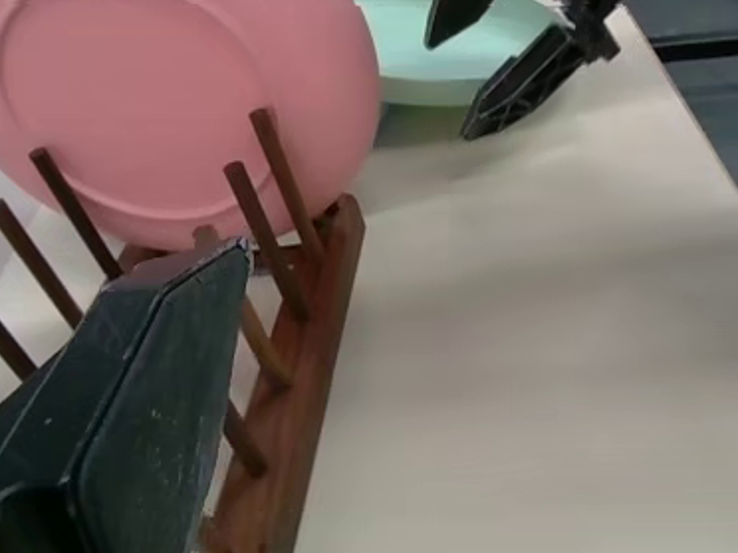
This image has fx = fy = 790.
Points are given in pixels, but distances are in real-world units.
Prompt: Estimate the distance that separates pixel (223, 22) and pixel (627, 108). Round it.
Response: Around 23 cm.

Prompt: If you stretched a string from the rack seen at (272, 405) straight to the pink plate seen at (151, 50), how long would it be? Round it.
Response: Around 15 cm.

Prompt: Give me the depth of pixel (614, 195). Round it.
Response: Around 36 cm.

